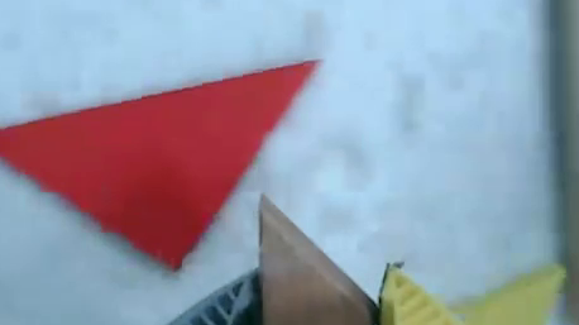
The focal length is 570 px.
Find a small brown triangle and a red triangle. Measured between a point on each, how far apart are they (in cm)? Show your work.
Small brown triangle: at (319, 311), depth ≈ 11.8 cm
Red triangle: at (153, 163), depth ≈ 16.8 cm
Offset across the image ≈ 5.8 cm
Depth offset = 16.8 − 11.8 = 5.0 cm
Distance = √(offset across the image² + depth offset²) = √(5.8² + 5.0²) = 7.7 cm
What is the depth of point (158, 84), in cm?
16.8
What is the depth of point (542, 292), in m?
0.170
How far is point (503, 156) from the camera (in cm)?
16.9
